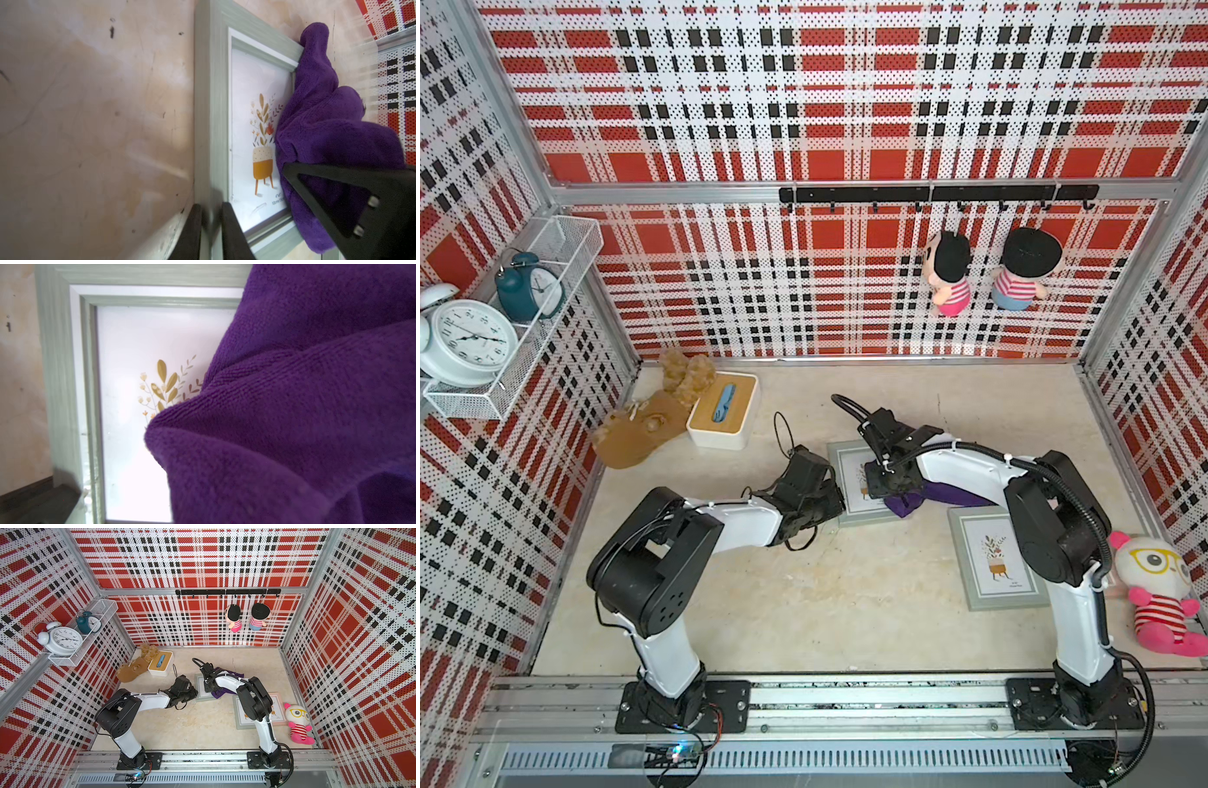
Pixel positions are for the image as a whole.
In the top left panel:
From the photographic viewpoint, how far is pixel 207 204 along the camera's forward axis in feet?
0.291

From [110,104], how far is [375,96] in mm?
670

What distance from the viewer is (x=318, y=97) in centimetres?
14.0

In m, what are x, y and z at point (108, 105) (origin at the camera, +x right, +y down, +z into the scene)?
(-0.053, -0.011, 0.075)

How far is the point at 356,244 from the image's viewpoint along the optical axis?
0.094 m

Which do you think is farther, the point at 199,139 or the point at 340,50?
the point at 340,50

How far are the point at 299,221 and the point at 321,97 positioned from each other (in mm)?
117

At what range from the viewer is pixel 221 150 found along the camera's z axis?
3.80 inches

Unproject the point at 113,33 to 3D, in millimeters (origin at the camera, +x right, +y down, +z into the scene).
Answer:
(-51, -47, 77)

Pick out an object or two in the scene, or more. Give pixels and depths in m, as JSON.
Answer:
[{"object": "cloth", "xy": [325, 135], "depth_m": 0.114}]

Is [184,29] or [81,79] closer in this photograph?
[81,79]

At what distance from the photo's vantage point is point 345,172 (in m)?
0.102

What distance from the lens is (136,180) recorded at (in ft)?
0.271

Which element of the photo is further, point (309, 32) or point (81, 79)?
point (309, 32)

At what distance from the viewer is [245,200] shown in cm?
12.4

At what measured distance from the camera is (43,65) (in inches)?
2.49

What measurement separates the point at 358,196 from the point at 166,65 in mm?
163

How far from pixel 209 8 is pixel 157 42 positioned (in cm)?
4.1
